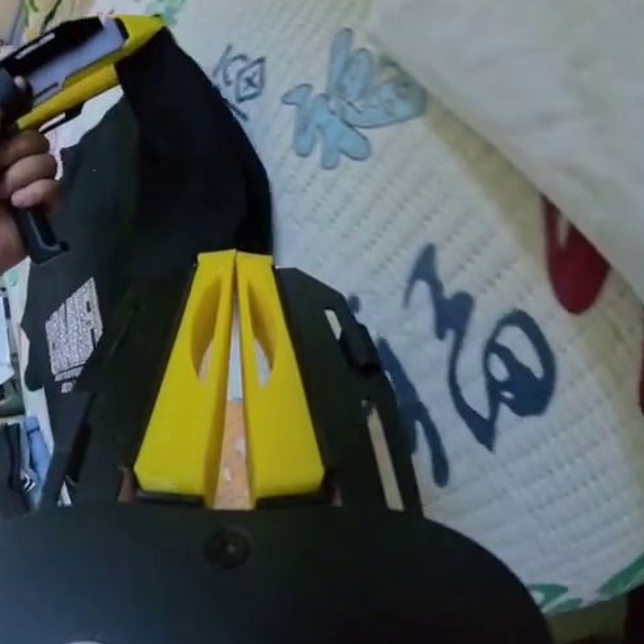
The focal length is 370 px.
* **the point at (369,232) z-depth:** 0.159 m
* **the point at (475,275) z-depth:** 0.135 m
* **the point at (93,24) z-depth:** 0.123 m
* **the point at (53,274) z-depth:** 0.448 m
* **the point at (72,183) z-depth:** 0.363 m
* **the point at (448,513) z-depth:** 0.149 m
